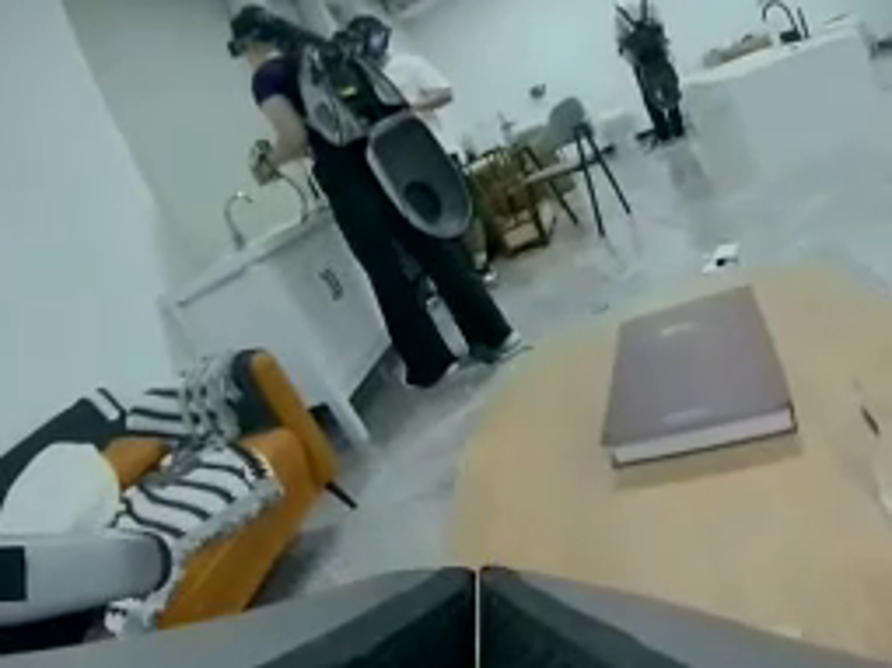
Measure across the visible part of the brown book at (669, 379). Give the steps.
Real span ≈ 16.6 cm
Edge pixels: (610, 392), (778, 358)
Apparent span = √((778 − 610)² + (392 − 358)²) = 171 px
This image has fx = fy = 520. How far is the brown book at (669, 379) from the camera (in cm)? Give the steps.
Distance from the camera = focal length × real span ÷ apparent span = 520 × 16.6 ÷ 171 = 50.5 cm
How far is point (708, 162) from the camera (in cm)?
338.9
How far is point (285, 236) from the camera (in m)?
1.90
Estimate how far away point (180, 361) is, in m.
1.86
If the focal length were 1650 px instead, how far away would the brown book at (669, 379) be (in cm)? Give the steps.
Distance from the camera = focal length × real span ÷ apparent span = 1650 × 16.6 ÷ 171 = 160.2 cm
